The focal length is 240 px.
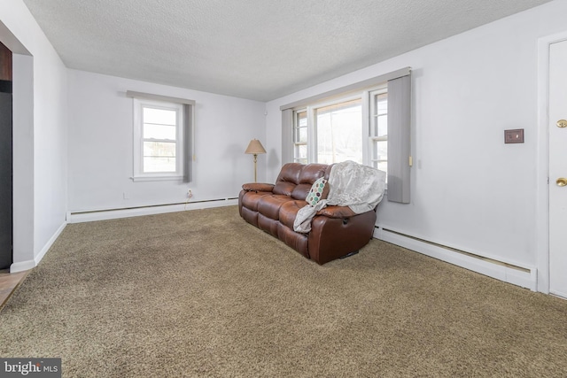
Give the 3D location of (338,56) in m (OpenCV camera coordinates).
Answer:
(0.73, -1.74, 3.17)

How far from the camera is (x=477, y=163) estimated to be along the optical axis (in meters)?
2.43

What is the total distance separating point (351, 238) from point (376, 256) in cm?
37

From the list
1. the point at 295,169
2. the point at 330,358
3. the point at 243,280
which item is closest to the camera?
the point at 330,358

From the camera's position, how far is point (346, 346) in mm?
1352

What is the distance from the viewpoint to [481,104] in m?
2.38

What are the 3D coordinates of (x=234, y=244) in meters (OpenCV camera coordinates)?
(-0.61, 0.70, 3.01)

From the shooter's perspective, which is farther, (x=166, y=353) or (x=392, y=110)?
(x=392, y=110)

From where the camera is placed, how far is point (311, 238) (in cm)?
248

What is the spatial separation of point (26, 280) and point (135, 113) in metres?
3.13

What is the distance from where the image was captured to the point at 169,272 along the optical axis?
2254mm

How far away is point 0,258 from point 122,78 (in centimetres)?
321

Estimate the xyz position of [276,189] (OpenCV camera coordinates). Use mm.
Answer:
(-115, 15, 4199)

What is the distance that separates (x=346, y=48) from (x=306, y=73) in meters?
0.97

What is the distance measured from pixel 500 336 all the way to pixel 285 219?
1962mm

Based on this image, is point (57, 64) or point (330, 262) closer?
point (330, 262)

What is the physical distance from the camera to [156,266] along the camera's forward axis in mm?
2365

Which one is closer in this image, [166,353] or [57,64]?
[166,353]

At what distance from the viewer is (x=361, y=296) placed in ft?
6.16

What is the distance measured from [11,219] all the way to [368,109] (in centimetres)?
426

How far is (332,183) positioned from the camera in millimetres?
3014

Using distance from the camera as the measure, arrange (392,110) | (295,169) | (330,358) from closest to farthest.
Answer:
(330,358) → (392,110) → (295,169)

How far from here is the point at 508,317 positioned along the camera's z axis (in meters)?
1.64
